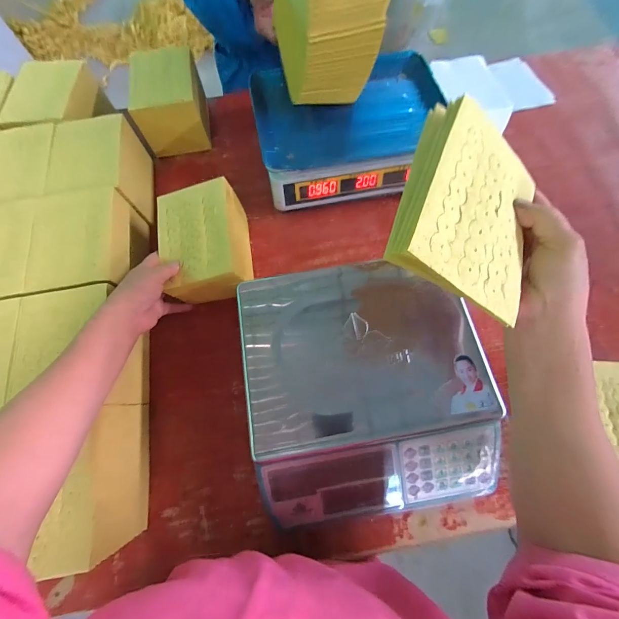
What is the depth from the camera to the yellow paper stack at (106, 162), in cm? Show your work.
Edge pixels: (57, 124), (151, 223)
Physical size across the view ≈ 24.3 cm
Size in pixels = √((151 − 57)² + (223 − 124)²) = 137 px
Focal length ≈ 300 px
Depth = focal length × physical size ÷ size in pixels = 300 × 24.3 ÷ 137 = 53.2 cm
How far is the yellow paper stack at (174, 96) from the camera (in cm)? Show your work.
Edge pixels: (169, 47), (169, 156)
Physical size across the view ≈ 21.8 cm
Size in pixels = 156 − 47 = 109 px
Depth = focal length × physical size ÷ size in pixels = 300 × 21.8 ÷ 109 = 60.0 cm
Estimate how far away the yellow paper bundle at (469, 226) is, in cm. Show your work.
Edge pixels: (478, 104), (423, 278)
Physical size across the view ≈ 15.2 cm
Size in pixels = √((478 − 423)² + (278 − 104)²) = 182 px
Depth = focal length × physical size ÷ size in pixels = 300 × 15.2 ÷ 182 = 25.1 cm
